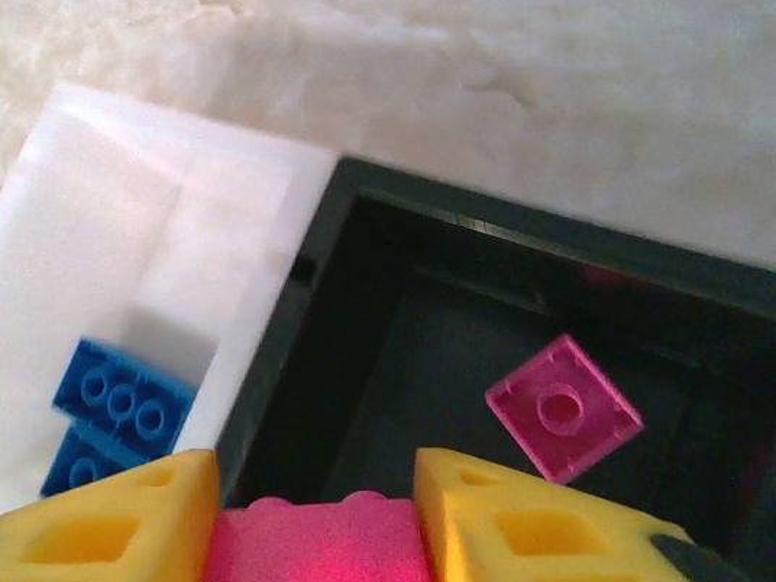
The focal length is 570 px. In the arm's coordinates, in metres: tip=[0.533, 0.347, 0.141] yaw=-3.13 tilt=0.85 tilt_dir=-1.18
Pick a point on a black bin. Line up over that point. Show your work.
Black bin: pixel (501, 216)
Where the gripper would land: (316, 477)
Offset right in the picture ≈ 0.031 m
Offset up in the picture ≈ 0.058 m
Picture right, in the arm's axes = (cos(yaw), sin(yaw)) = (cos(-3.13), sin(-3.13)) = (-1.000, -0.012)
Picture up, in the arm's axes = (-sin(yaw), cos(yaw)) = (0.012, -1.000)
Move = offset right * picture right + offset up * picture up = 0.031 * (-1.000, -0.012) + 0.058 * (0.012, -1.000) = (-0.030, -0.058) m
Target = tip + move = (0.533, 0.347) + (-0.030, -0.058) = (0.503, 0.289) m
Length of the move = sqrt((-0.030)^2 + (-0.058)^2) = 0.065 m
Lined up to begin with (within 0.02 m)? 0.065 >= 0.02, so no
